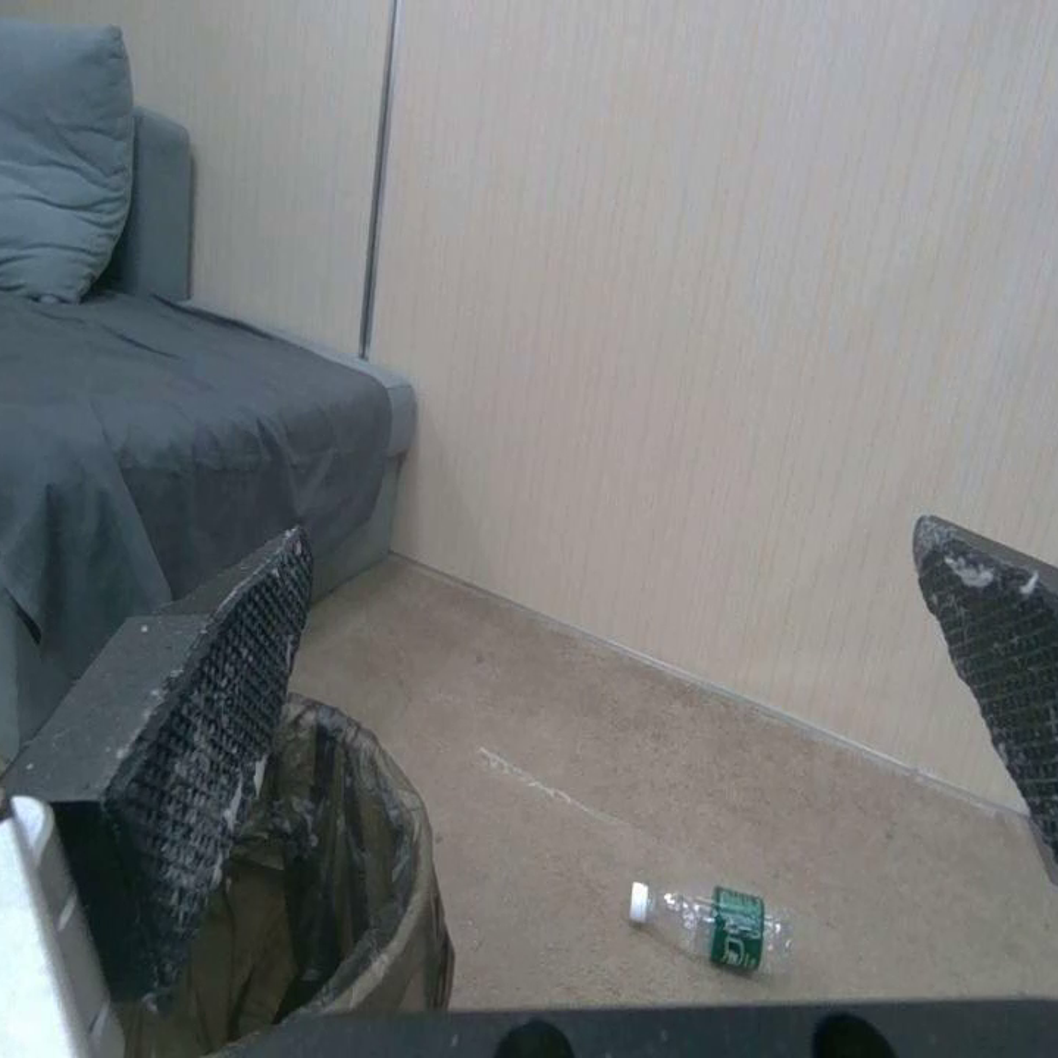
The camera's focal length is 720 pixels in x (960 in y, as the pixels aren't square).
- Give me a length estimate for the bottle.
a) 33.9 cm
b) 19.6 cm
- b
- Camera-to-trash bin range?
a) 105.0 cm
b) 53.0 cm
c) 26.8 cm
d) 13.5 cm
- b
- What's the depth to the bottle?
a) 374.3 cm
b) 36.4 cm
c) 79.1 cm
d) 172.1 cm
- c
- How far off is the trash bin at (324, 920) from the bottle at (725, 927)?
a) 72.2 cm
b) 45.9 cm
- b
